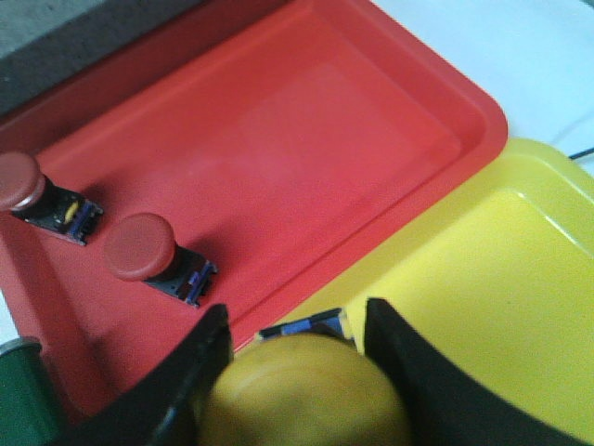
When you look at this picture and think about how far things are from the camera, which would you say is nearer, the surface at (497, 158) or the surface at (40, 341)? Answer: surface at (40, 341)
Please give distance of the surface at (385, 120) from the surface at (136, 353). Give it in centimetres. Number only. Answer: 23.6
Say how far the surface at (40, 341) is from the surface at (394, 25). Give it in centimetres. Number only. Answer: 30.9
Give me the range from the camera to the surface at (385, 120). Give it in centimetres. Number only. Answer: 34.3
what is distance of the surface at (394, 25) to the camera
Give it in centimetres. Number only. Answer: 34.1
How far from the camera would you say the surface at (78, 54) is in centimetres? Number only. Answer: 31.7
Please tell me the depth of the surface at (325, 107) as seen from the camera. Give it in centimetres. Number only. Answer: 35.4
